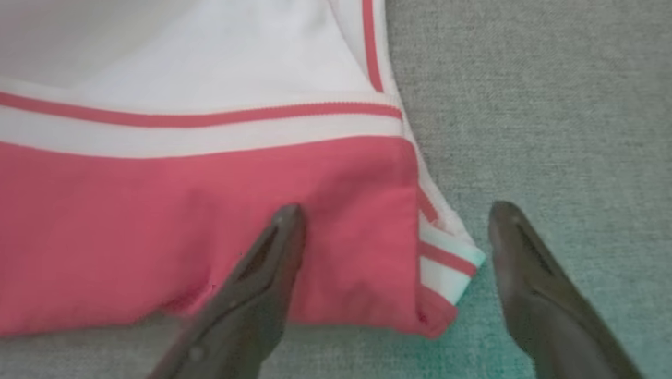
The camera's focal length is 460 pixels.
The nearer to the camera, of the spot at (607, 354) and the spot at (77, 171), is the spot at (607, 354).
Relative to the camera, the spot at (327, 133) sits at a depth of 4.6 inches.
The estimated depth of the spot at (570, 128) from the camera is 5.1 inches.
